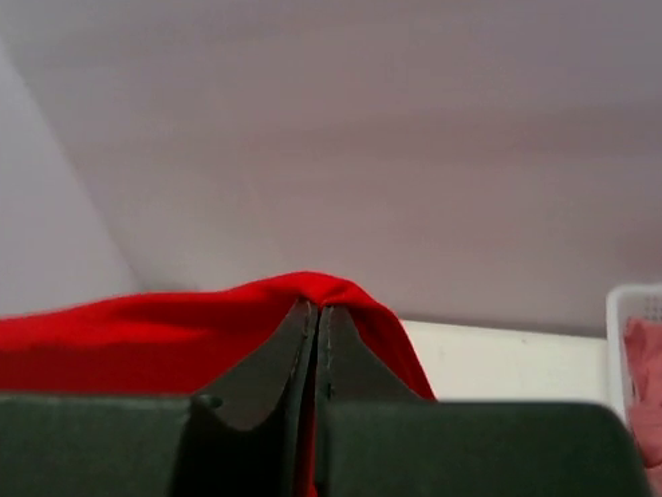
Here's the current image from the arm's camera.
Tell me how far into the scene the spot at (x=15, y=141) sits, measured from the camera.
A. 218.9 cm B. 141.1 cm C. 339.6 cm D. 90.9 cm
D
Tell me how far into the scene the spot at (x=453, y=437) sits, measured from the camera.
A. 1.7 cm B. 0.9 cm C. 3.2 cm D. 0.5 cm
C
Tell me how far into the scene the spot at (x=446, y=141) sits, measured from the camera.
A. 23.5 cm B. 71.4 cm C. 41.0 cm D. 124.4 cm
B
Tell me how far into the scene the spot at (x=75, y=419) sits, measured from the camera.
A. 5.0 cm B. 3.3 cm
B
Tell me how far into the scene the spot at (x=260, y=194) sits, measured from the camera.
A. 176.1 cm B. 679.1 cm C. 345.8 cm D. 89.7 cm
D
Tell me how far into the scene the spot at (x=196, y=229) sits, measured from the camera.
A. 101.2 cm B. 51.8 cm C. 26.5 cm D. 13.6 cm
A
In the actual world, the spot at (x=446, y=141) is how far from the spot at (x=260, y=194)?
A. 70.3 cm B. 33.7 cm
B
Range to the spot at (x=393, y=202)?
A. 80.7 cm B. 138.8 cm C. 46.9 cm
A
